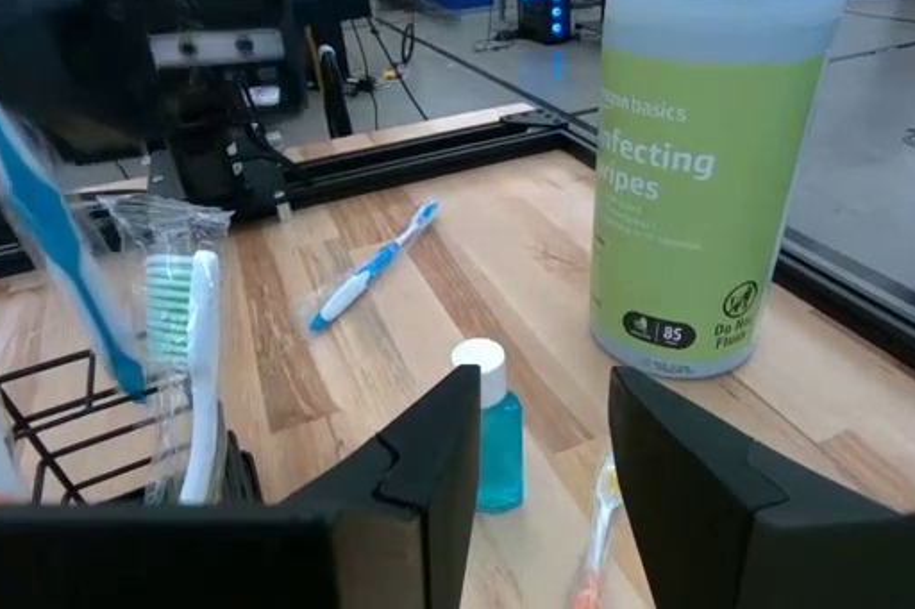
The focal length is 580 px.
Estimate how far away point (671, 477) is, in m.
0.075
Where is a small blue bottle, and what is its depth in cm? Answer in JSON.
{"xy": [503, 433], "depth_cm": 25.2}
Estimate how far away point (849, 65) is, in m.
3.955
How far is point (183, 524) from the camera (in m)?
0.035
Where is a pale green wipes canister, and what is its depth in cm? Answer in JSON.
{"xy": [717, 29], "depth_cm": 23.9}
